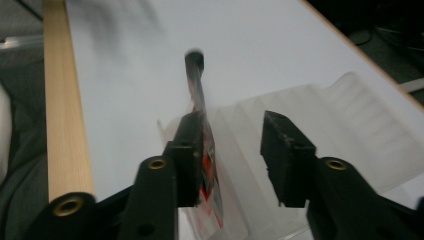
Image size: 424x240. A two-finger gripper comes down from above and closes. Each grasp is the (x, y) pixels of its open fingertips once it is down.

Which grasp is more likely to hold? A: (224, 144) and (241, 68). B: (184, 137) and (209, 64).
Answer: B

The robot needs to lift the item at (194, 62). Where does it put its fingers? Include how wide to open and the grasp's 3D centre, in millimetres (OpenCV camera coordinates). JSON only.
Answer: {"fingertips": [[174, 94], [210, 96]], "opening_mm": 33, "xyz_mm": [-18, -23, 201]}

